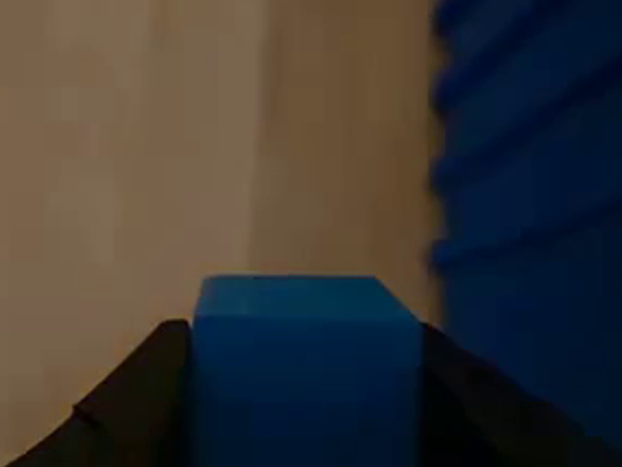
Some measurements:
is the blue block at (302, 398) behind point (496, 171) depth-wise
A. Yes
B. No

B.

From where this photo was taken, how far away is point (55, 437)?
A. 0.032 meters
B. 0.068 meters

B.

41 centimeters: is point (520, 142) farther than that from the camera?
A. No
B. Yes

A.

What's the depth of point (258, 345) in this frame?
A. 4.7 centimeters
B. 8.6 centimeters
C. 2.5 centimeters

B.

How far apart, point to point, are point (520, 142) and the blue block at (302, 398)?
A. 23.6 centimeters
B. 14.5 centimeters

B.

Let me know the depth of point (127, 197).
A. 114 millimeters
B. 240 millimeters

B.

